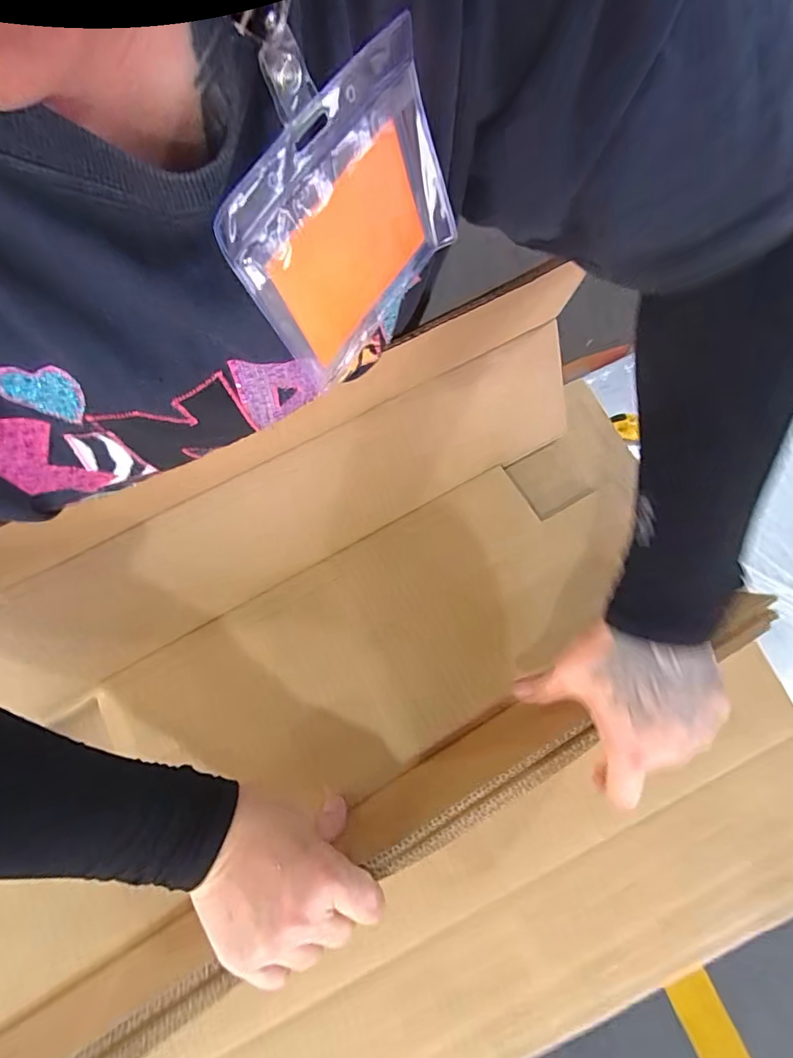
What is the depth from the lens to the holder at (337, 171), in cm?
19.0
